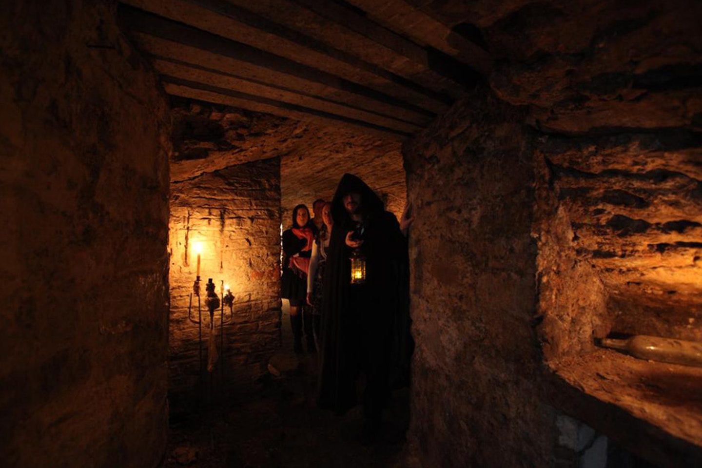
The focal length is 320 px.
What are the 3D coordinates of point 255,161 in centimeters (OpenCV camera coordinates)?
(-121, -92, 408)

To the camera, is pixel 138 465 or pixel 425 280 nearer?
pixel 138 465

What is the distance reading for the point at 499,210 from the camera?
1629 millimetres

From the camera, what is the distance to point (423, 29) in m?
1.32

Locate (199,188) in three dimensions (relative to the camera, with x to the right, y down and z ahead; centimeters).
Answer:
(-177, -53, 376)

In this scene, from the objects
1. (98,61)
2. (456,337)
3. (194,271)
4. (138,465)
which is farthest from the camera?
(194,271)

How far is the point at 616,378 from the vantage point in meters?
1.43

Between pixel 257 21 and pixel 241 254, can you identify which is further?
pixel 241 254

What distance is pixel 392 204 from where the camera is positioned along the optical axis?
6.92 m

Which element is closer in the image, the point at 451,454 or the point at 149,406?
the point at 149,406

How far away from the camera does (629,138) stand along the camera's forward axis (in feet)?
4.19

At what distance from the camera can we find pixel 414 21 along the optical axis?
4.19 ft

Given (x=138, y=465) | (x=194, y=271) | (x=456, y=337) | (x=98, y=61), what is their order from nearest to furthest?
(x=98, y=61) < (x=138, y=465) < (x=456, y=337) < (x=194, y=271)

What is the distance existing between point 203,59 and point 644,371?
2.51 metres

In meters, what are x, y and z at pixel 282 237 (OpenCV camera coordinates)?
(-1.05, 0.05, 4.89)

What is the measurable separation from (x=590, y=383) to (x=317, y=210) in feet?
14.4

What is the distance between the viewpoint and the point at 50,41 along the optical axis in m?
0.91

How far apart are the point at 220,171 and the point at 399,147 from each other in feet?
7.24

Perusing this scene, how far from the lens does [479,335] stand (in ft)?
5.77

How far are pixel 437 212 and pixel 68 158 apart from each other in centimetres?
186

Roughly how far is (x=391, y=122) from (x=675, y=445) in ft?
6.65

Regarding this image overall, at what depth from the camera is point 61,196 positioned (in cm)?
97

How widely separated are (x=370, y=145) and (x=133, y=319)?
314 centimetres
